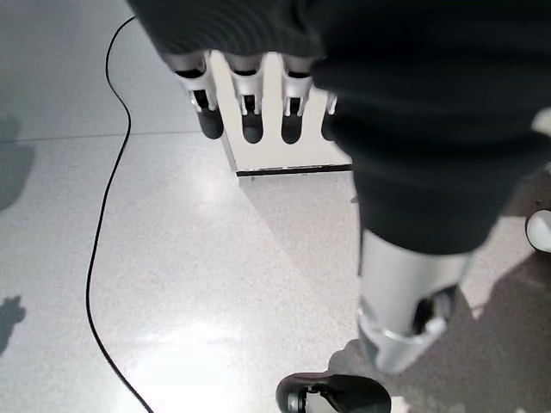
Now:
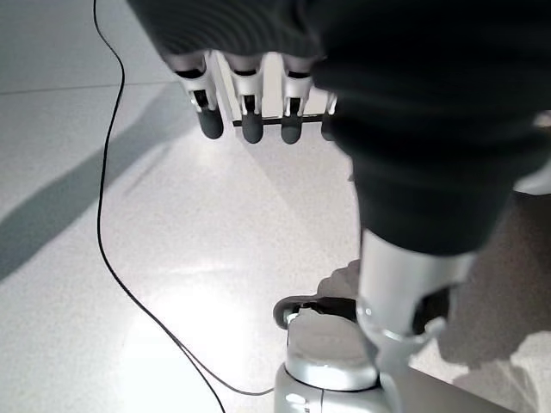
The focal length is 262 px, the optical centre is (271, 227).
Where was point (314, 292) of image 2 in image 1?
[324, 369]
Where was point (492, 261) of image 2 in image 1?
[528, 334]
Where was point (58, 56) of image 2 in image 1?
[66, 106]
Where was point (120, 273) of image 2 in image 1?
[106, 339]
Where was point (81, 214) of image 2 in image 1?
[71, 270]
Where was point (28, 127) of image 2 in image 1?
[29, 176]
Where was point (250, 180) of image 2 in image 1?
[253, 233]
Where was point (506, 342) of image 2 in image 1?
out of view
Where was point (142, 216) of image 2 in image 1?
[135, 273]
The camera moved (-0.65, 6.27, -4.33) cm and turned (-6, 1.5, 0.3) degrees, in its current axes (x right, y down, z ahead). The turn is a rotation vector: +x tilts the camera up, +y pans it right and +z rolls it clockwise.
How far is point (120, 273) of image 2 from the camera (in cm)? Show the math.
In image 1: (106, 339)
Lens distortion: small
Without the rotation = (106, 339) rotated by (6, -1.5, -0.3) degrees = (103, 310)
Shift in y = 310 − 273 = 37 px
Pixels from centre = 310 − 227 = 83 px
Depth = (focal length × move down − pixels from centre × move ahead) ÷ shift = (262 × 6.27 − 83 × (-4.33)) ÷ 37 = (1642.74 − (-359.39)) ÷ 37 = 2002.13 ÷ 37 = 54.1 cm
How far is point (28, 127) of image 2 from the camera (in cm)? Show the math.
In image 1: (29, 176)
Lens distortion: small
Without the rotation = (29, 176) rotated by (6, -1.5, -0.3) degrees = (9, 146)
Shift in x = 9 − 28 = -19 px
Pixels from centre = 9 − 271 = -262 px
Depth = (focal length × move right − pixels from centre × move ahead) ÷ shift = (262 × (-0.65) − (-262) × (-4.33)) ÷ (-19) = (-170.3 − 1134.46) ÷ (-19) = -1304.76 ÷ (-19) = 68.7 cm
